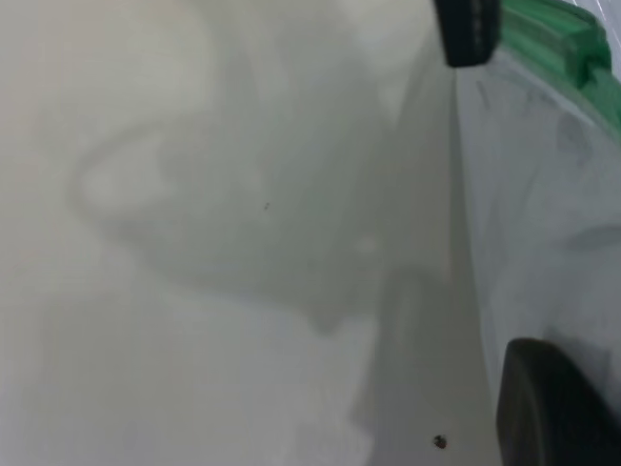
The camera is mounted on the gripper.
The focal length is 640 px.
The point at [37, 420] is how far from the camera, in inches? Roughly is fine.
About 10 in
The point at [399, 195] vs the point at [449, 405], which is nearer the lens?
The point at [449, 405]
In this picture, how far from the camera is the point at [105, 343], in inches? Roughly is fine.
About 10 in
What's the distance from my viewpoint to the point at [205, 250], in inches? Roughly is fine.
About 11 in
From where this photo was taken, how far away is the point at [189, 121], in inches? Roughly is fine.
About 12 in
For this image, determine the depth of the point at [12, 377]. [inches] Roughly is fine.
About 10 in
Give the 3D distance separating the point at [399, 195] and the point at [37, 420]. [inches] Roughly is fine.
About 7 in
